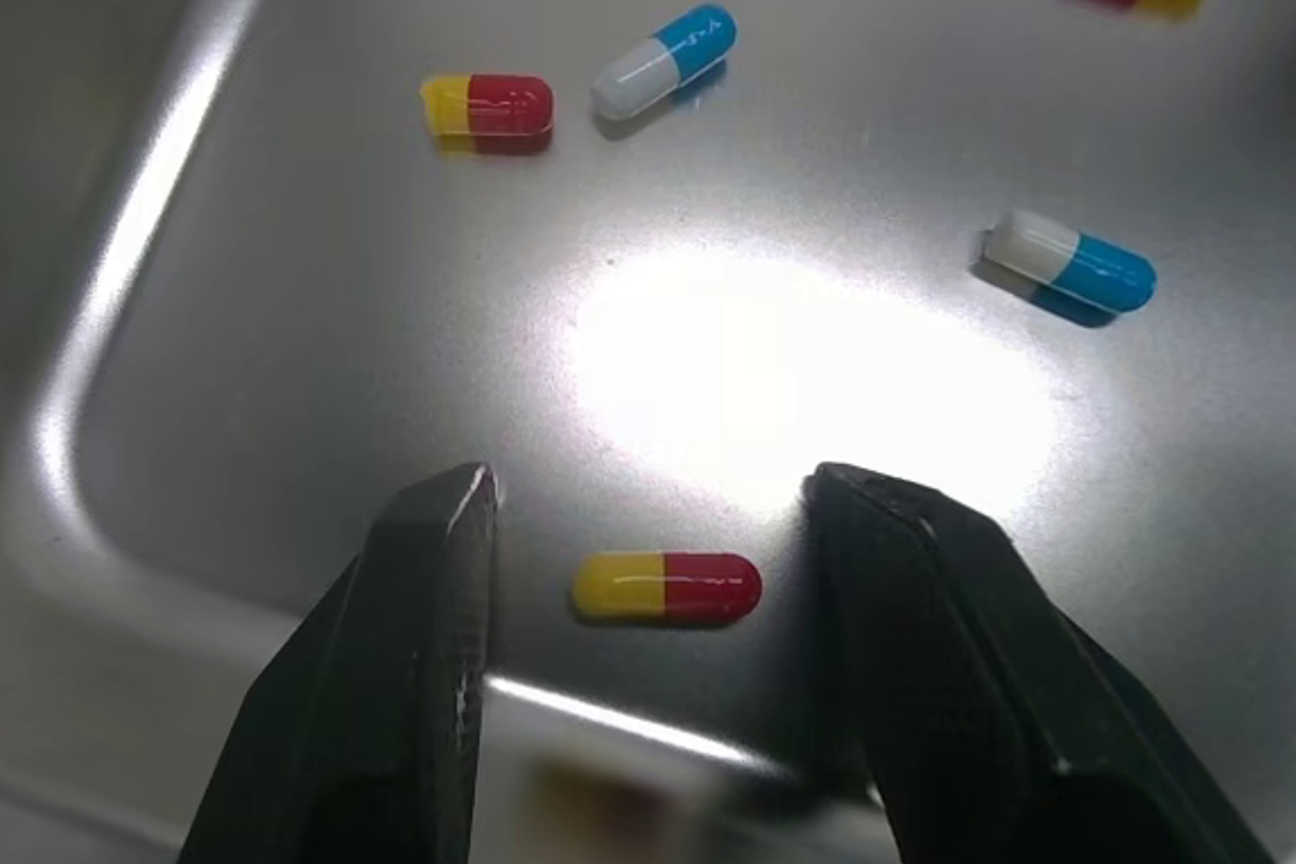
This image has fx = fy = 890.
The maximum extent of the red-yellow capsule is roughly 0.8 inches.
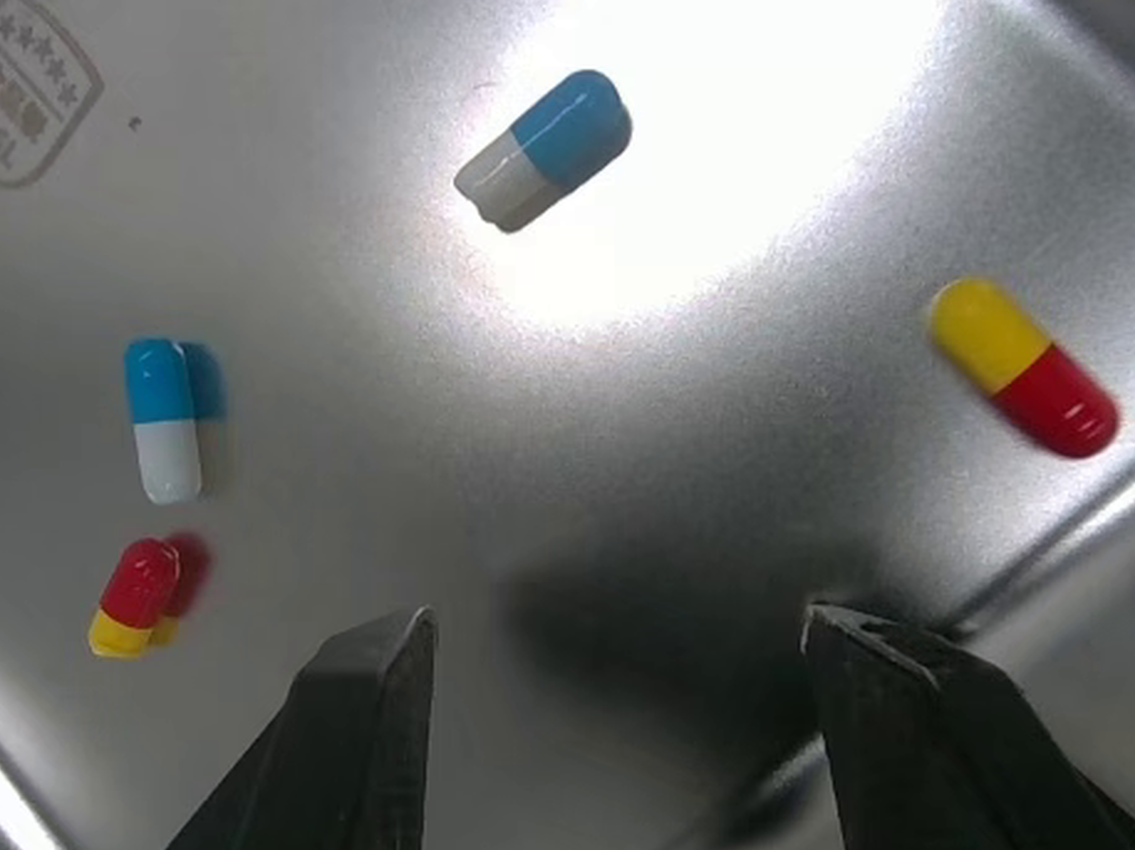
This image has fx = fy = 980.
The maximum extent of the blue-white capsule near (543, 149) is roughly 0.8 inches.
